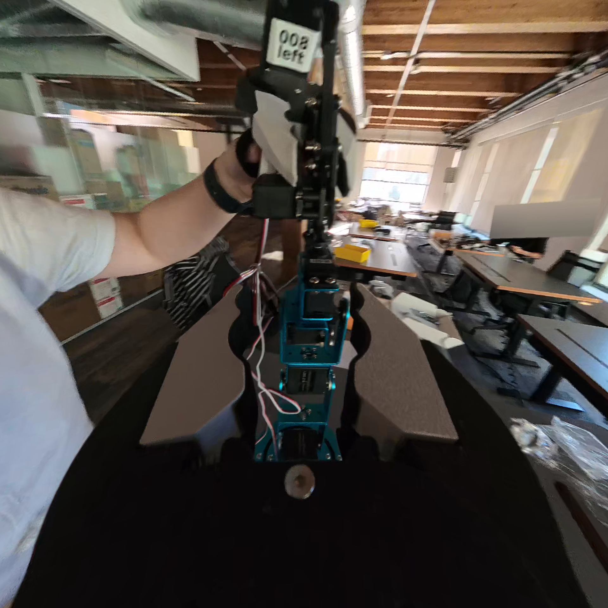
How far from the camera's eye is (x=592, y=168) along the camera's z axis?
12.267 feet

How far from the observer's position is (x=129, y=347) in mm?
2240

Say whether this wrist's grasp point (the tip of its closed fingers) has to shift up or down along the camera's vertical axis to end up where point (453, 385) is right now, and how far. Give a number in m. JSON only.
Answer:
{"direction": "down", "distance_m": 0.037}

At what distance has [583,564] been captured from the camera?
302 mm

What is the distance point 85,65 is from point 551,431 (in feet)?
16.417

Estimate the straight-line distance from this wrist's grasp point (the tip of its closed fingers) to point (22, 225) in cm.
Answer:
34.3

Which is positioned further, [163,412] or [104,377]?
[104,377]

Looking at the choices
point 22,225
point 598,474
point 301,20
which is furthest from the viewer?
point 598,474

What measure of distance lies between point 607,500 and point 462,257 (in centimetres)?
298.8

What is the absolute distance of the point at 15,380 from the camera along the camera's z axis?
253 millimetres

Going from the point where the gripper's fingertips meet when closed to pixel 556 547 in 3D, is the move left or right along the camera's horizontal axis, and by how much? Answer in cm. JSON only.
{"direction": "right", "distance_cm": 4.6}

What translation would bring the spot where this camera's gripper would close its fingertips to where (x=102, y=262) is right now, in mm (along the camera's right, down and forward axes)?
(-270, -43, 190)

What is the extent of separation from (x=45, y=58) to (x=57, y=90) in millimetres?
442

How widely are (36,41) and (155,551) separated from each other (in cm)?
498.0

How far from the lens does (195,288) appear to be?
1682mm

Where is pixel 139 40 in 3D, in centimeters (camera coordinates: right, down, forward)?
(-152.7, -245.4, 237.2)

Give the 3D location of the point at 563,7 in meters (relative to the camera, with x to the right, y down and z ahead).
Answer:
(2.738, -3.136, 2.695)

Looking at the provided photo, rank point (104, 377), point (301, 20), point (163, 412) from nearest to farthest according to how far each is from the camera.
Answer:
point (163, 412)
point (301, 20)
point (104, 377)

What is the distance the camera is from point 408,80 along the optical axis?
4886 mm

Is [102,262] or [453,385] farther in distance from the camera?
[102,262]

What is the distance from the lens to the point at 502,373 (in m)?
2.305

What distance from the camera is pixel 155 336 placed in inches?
94.87

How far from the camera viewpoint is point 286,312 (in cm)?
19.7

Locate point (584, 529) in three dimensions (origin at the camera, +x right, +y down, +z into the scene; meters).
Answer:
(0.369, 0.298, 0.336)

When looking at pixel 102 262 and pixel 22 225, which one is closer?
pixel 22 225

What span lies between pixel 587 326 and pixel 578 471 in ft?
6.705

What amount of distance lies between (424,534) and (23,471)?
1.296 feet
